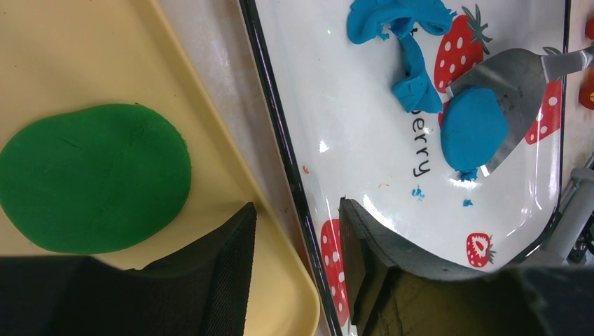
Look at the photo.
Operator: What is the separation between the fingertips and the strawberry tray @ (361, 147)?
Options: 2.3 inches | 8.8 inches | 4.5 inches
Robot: 2.3 inches
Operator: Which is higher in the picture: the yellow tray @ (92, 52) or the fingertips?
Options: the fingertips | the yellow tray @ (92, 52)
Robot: the yellow tray @ (92, 52)
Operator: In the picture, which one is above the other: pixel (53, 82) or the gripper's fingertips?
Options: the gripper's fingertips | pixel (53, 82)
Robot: pixel (53, 82)
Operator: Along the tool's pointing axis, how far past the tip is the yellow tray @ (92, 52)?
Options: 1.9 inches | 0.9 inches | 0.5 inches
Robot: 0.9 inches
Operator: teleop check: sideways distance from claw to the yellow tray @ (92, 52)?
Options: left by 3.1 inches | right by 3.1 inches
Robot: left by 3.1 inches
